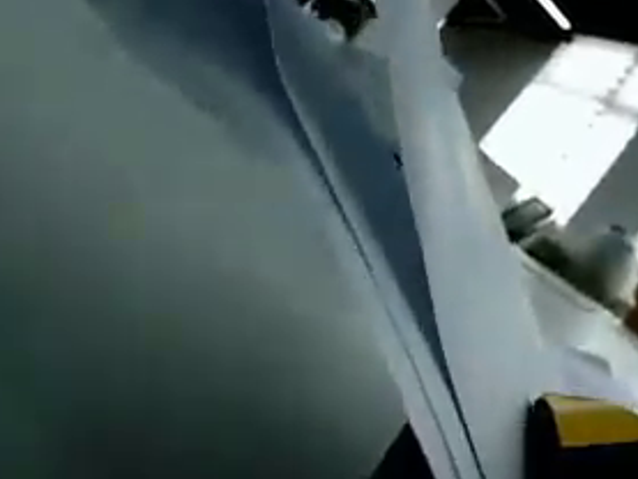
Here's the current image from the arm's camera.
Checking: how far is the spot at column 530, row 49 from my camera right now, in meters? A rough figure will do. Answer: Roughly 4.57 m.
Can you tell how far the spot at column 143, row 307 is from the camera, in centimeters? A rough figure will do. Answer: The camera is 16 cm from the spot at column 143, row 307.
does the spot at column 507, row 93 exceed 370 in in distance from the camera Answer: Nope.
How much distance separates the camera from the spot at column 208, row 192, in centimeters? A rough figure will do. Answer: 28 cm.
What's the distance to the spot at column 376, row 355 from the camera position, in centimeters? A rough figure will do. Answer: It's roughly 24 cm from the lens.
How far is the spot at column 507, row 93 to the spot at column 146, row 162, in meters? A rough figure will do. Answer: About 4.96 m, straight-line.
